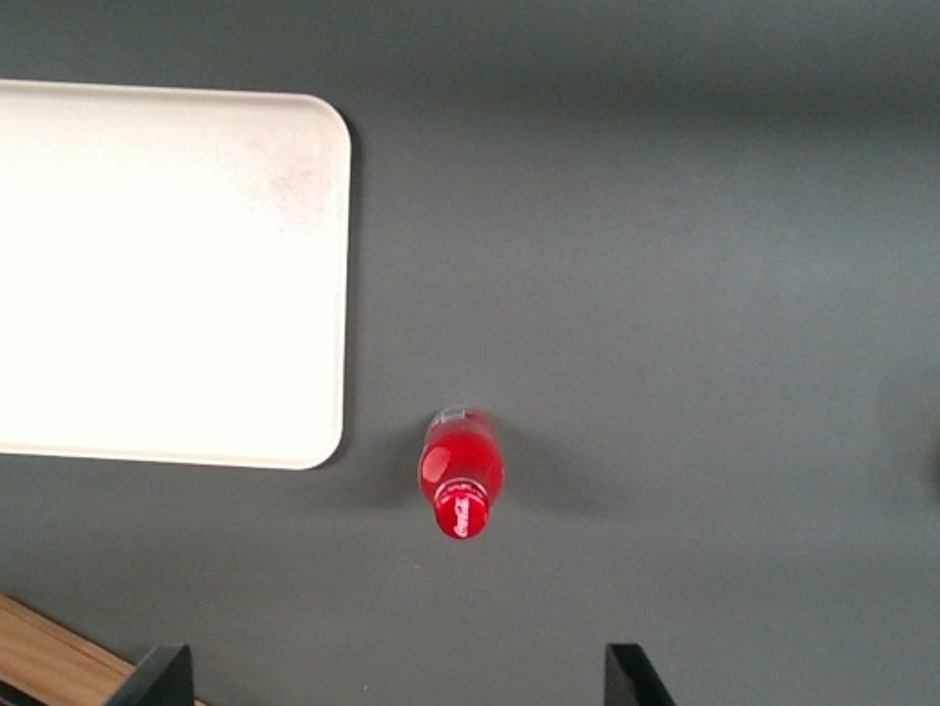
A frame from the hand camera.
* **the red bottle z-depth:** 387 mm
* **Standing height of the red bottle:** 186 mm
